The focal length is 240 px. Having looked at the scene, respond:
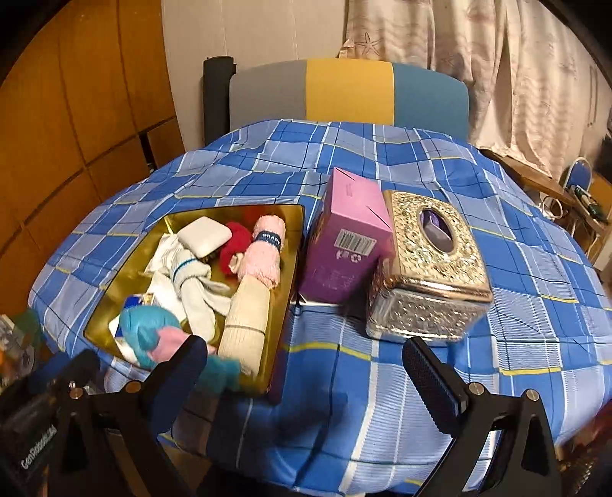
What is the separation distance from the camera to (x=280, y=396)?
20.2 centimetres

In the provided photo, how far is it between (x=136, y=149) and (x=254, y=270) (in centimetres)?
120.1

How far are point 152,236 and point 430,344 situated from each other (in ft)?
1.51

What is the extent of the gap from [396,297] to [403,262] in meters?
0.03

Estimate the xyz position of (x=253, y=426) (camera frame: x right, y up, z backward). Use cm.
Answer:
(-5.0, -15.5, -18.7)

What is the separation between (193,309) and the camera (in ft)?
0.83

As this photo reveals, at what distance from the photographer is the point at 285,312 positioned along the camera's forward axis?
0.22m

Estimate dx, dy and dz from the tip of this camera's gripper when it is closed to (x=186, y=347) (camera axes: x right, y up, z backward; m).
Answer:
(-0.054, 0.000, 0.038)

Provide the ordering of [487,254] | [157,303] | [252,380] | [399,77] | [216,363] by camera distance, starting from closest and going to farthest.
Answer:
[216,363] < [252,380] < [157,303] < [487,254] < [399,77]

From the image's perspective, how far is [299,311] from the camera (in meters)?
0.28

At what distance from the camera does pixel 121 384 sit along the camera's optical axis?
0.682 ft

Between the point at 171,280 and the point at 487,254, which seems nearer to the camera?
the point at 171,280

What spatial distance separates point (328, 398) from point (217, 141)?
3.109 ft

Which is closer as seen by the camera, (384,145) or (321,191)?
(321,191)

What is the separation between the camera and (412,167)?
1.989 feet

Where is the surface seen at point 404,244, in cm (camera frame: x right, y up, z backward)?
(9.2, 2.1, -20.3)

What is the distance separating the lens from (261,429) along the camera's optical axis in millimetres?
185

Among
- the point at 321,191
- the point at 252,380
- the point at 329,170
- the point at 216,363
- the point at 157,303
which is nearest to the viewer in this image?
the point at 216,363

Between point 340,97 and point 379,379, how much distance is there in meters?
1.03

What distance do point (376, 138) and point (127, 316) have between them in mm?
899

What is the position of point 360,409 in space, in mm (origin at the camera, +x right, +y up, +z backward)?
(50, -127, -179)

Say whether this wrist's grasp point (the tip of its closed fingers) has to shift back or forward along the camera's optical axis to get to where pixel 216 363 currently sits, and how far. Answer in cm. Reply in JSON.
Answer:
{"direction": "forward", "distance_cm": 3.9}

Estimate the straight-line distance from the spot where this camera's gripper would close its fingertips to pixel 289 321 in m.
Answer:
0.11

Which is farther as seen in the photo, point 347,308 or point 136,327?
point 347,308

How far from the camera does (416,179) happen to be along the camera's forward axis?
57.8 cm

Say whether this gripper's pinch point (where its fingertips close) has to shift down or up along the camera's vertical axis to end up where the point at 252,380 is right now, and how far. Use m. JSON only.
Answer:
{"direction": "down", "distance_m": 0.072}

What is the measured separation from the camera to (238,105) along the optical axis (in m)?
0.89
